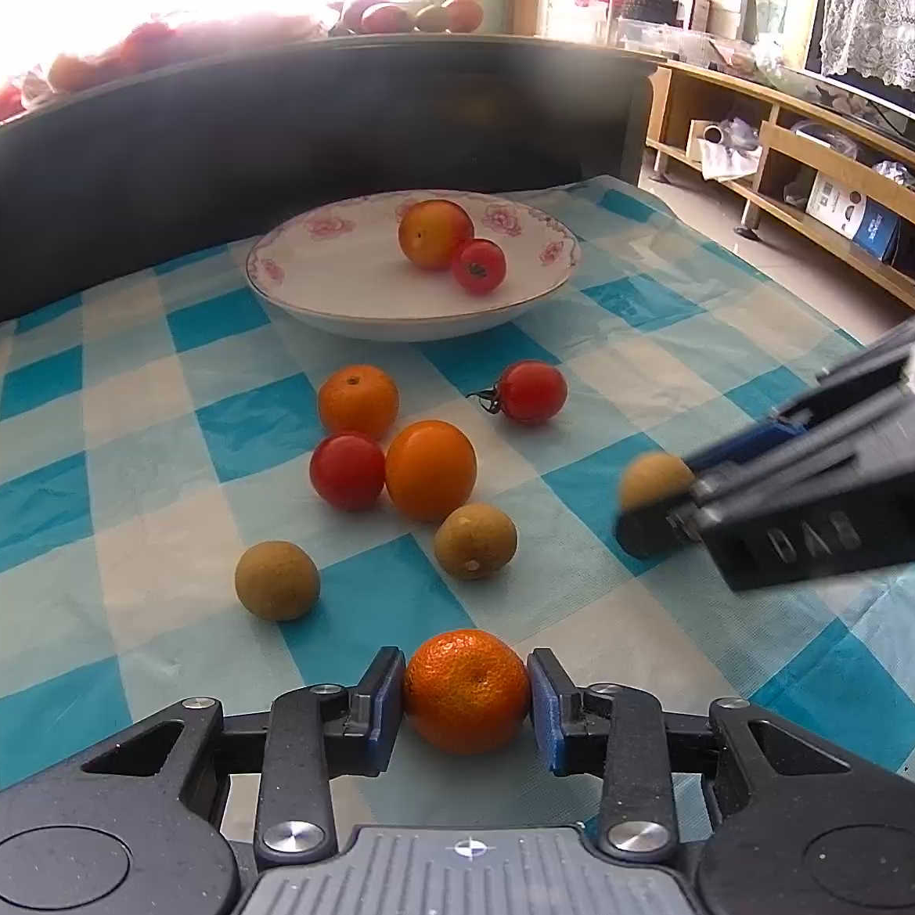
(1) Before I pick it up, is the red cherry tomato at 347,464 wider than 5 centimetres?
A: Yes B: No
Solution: B
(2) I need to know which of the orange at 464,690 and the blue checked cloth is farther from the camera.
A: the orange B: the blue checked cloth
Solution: B
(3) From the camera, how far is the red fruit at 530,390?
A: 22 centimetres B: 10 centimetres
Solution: A
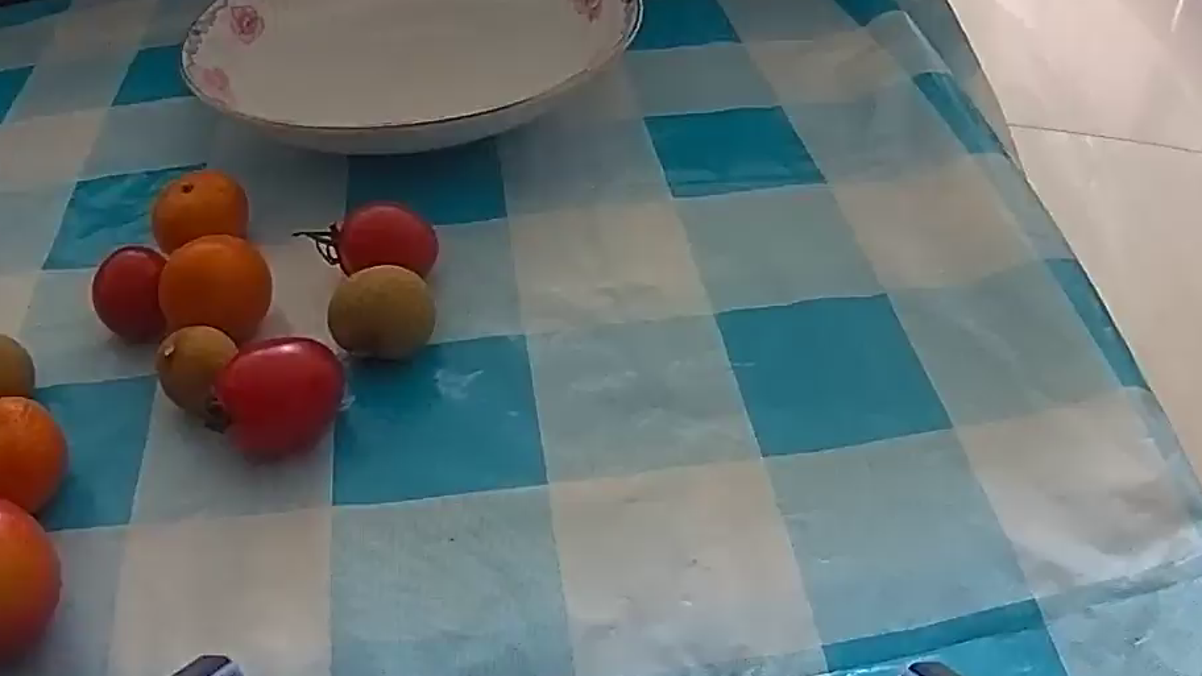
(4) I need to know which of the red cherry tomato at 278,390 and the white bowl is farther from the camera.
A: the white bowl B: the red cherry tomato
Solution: A
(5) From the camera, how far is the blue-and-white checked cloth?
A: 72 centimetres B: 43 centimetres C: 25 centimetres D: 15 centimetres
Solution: C
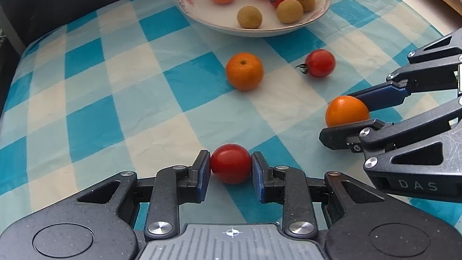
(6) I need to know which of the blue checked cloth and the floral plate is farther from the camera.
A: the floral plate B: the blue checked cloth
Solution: A
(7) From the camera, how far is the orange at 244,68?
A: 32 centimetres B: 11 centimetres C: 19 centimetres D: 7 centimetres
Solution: C
